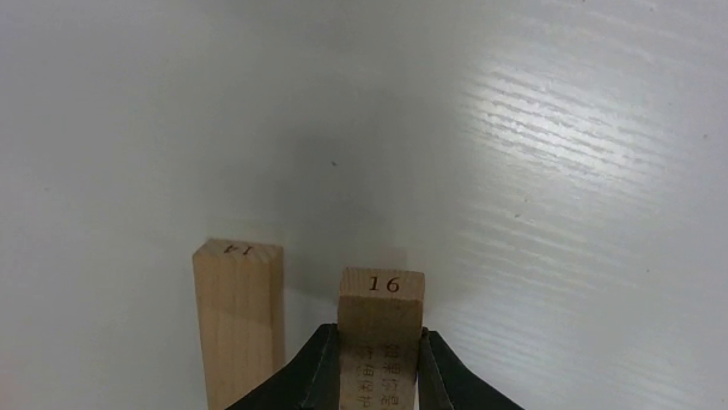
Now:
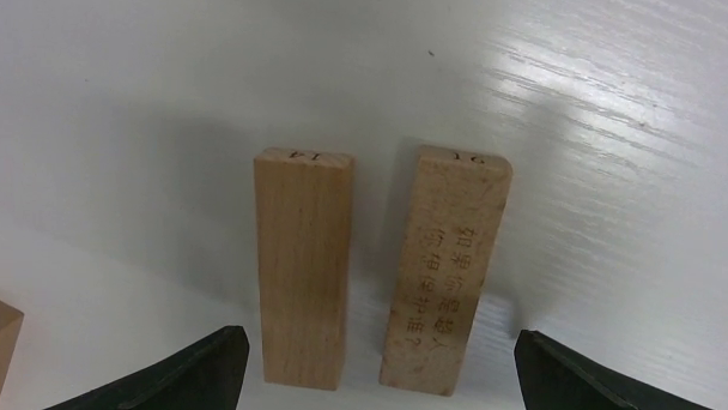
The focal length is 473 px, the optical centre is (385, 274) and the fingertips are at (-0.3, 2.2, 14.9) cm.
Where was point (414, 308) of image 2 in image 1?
[360, 404]
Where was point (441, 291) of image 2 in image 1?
[380, 391]
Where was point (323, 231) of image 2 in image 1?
[258, 319]
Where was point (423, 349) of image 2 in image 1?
out of view
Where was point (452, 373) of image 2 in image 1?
out of view
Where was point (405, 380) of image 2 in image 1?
out of view
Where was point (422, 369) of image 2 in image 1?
out of view
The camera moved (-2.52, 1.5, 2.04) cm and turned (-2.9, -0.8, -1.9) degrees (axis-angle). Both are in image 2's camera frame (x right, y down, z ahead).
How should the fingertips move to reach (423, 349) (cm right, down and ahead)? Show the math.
Match in image 1: out of view, so can't triangulate
Estimated depth ≈ 14.5 cm
Right of the camera = (x − centre x) × depth / focal length = (423 − 385) × 14.5 / 473 = 1.2 cm
Down from the camera = (y − centre y) × depth / focal length = (349 − 274) × 14.5 / 473 = 2.3 cm
From the fingertips = (right, down, depth) − fingertips = (1.2, 2.3, 14.5) − (-0.3, 2.2, 14.9) = (1.5, 0.1, -0.4) cm
Between the fingers? yes
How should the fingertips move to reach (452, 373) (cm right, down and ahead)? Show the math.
Match in image 1: out of view, so can't triangulate
Estimated depth ≈ 14.8 cm
Right of the camera = (x − centre x) × depth / focal length = (452 − 385) × 14.8 / 473 = 2.1 cm
Down from the camera = (y − centre y) × depth / focal length = (373 − 274) × 14.8 / 473 = 3.1 cm
From the fingertips = (right, down, depth) − fingertips = (2.1, 3.1, 14.8) − (-0.3, 2.2, 14.9) = (2.4, 0.9, -0.1) cm
Between the fingers? maybe
